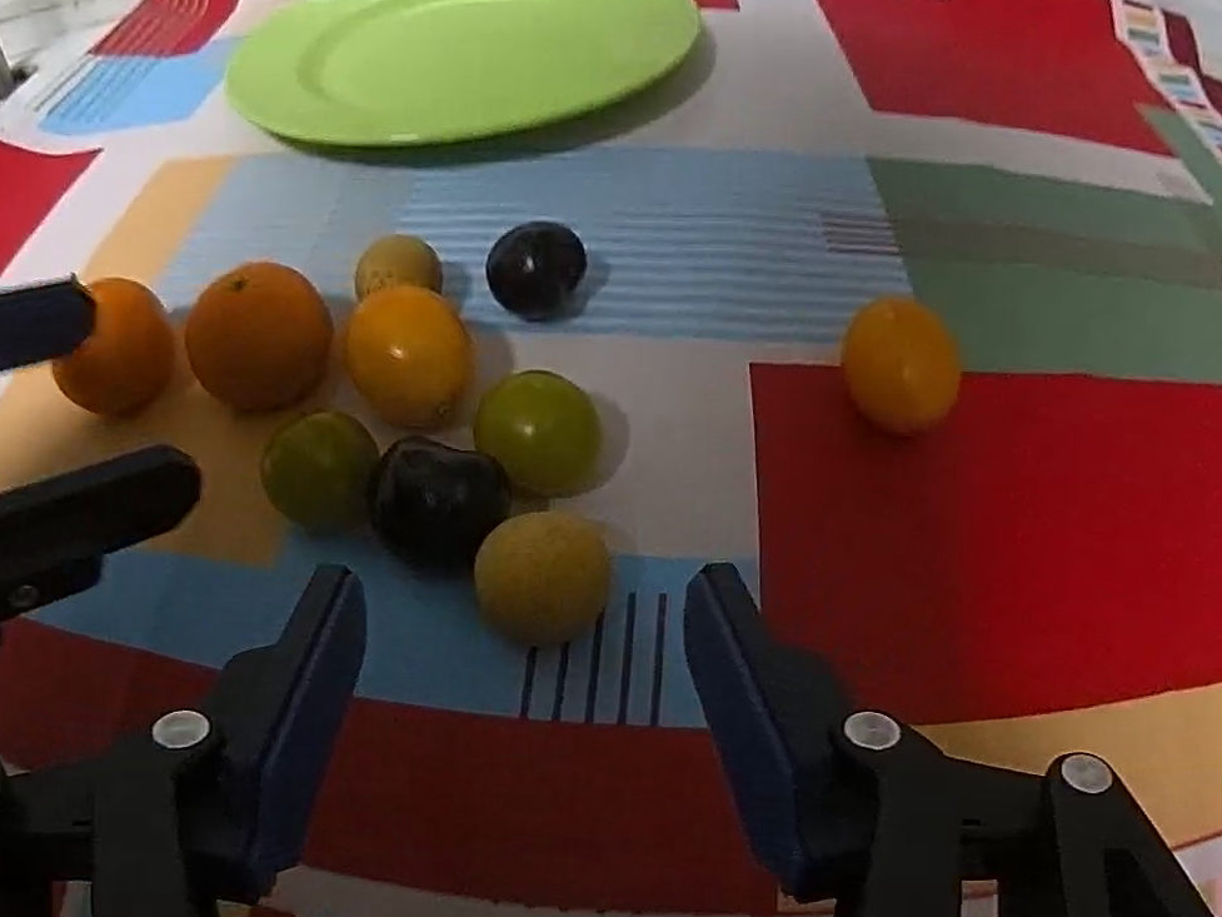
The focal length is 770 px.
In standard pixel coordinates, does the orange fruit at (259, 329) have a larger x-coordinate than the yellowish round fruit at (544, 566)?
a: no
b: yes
a
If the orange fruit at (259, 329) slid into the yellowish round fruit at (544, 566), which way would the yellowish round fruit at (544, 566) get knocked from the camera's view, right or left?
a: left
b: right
b
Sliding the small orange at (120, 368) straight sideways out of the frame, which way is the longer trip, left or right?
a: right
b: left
a
